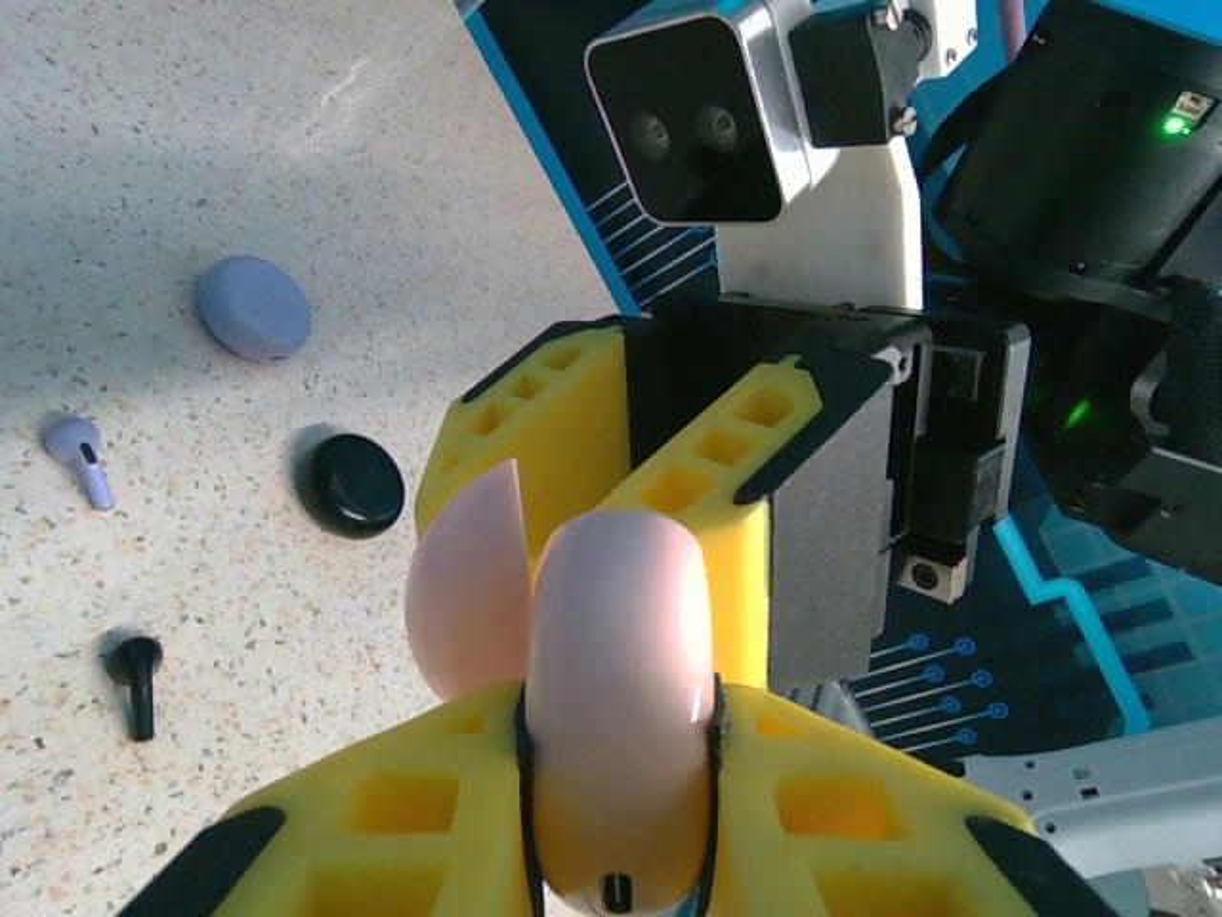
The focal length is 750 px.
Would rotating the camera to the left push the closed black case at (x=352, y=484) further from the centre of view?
no
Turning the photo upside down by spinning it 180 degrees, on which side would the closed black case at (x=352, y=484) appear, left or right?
right
